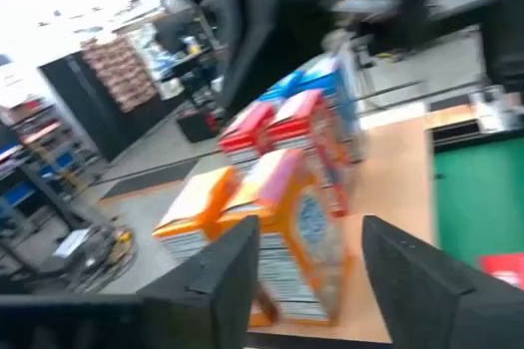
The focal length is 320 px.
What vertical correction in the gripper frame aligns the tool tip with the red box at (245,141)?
Down by 2.7 centimetres
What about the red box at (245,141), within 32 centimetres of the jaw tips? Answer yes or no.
Yes
